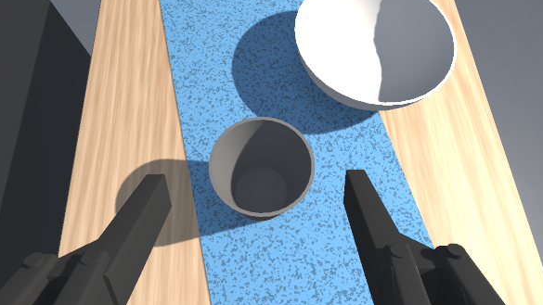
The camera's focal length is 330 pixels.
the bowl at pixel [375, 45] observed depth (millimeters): 442
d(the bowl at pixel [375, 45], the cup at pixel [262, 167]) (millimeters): 229
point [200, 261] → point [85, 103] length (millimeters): 235
